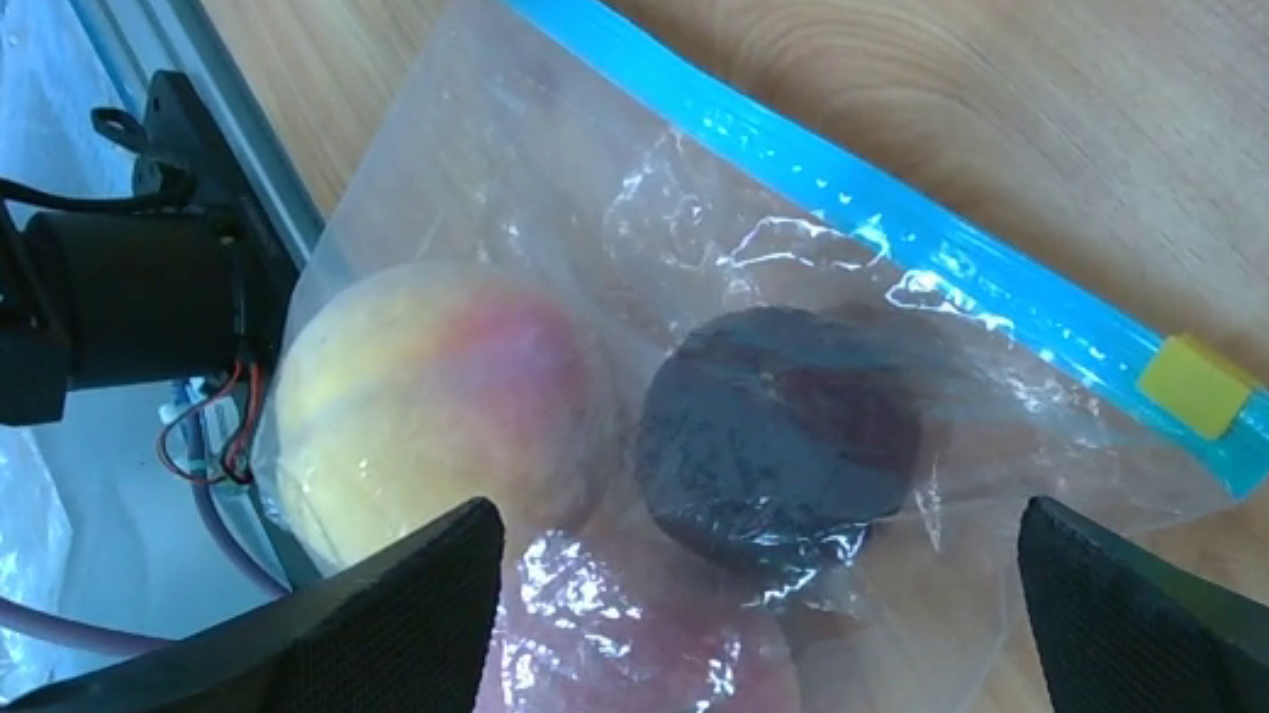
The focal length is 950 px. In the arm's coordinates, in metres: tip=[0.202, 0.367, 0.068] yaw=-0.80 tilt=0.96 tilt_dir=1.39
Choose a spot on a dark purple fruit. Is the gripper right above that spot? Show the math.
Dark purple fruit: at (783, 419)
Where the gripper would land: (917, 481)
Offset right in the image ≈ -0.024 m
Offset up in the image ≈ 0.012 m
Image right, in the arm's axes = (cos(yaw), sin(yaw)) = (cos(-0.80), sin(-0.80)) = (0.697, -0.717)
Image up, in the arm's axes = (-sin(yaw), cos(yaw)) = (0.717, 0.697)
Move = offset right × image right + offset up × image up = -0.024 × (0.697, -0.717) + 0.012 × (0.717, 0.697) = (-0.008, 0.026) m
New position = tip + move = (0.202, 0.367) + (-0.008, 0.026) = (0.194, 0.393) m
Distance to move = √((-0.008)² + 0.026²) = 0.027 m
Lined up (within 0.02 m)? 0.027 ≥ 0.02, so no
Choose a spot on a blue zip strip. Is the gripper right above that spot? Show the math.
Blue zip strip: at (1063, 322)
Where the gripper would land: (917, 481)
Offset right in the image ≈ 0.028 m
Offset up in the image ≈ 0.032 m
Image right, in the arm's axes = (cos(yaw), sin(yaw)) = (cos(-0.80), sin(-0.80)) = (0.697, -0.717)
Image up, in the arm's axes = (-sin(yaw), cos(yaw)) = (0.717, 0.697)
Move = offset right × image right + offset up × image up = 0.028 × (0.697, -0.717) + 0.032 × (0.717, 0.697) = (0.042, 0.002) m
New position = tip + move = (0.202, 0.367) + (0.042, 0.002) = (0.244, 0.369) m
Distance to move = √(0.042² + 0.002²) = 0.042 m
Lined up (within 0.02 m)? 0.042 ≥ 0.02, so no
